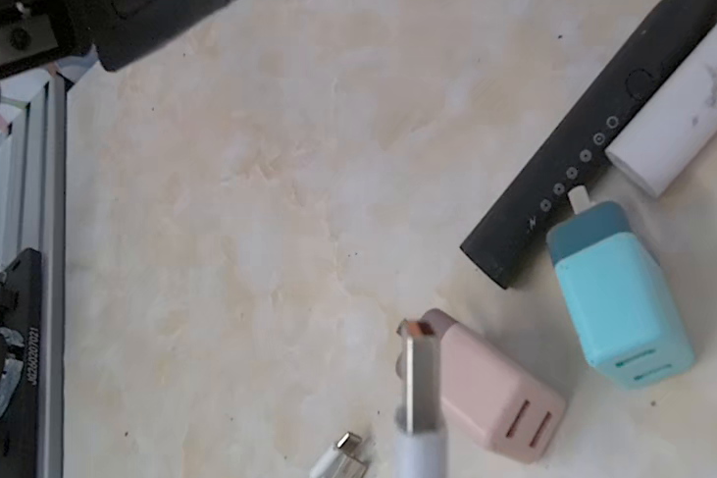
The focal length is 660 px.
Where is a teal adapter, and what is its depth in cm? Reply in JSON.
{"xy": [619, 302], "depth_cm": 18.8}
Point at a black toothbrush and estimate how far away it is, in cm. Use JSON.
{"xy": [604, 116], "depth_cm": 24.1}
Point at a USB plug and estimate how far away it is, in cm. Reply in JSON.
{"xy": [418, 386], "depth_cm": 9.0}
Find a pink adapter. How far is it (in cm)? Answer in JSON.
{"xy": [491, 386], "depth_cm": 20.1}
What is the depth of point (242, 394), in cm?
32.1
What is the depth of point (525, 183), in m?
0.247
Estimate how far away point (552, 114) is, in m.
0.279
